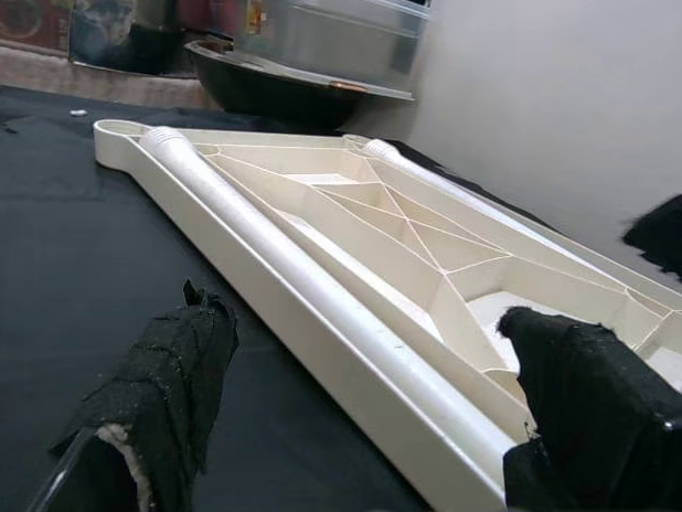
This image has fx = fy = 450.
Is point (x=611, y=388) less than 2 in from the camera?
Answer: no
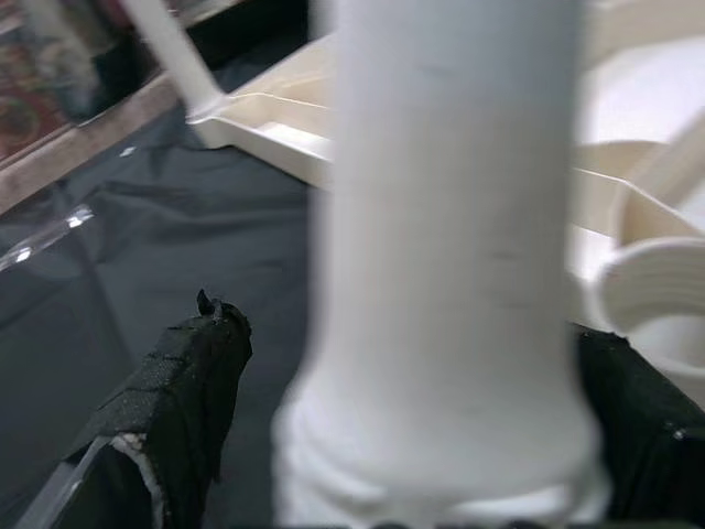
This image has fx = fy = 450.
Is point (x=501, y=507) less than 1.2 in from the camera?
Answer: no
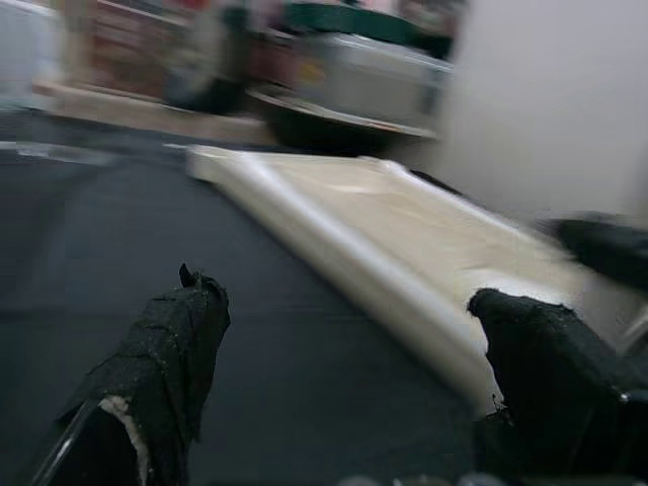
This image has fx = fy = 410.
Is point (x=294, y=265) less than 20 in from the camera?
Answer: yes
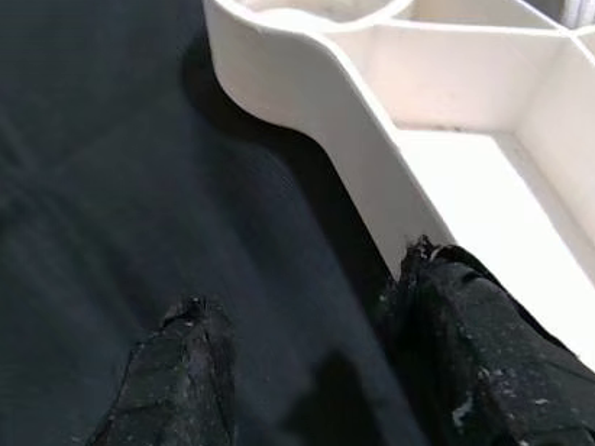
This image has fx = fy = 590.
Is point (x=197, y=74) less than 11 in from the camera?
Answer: yes
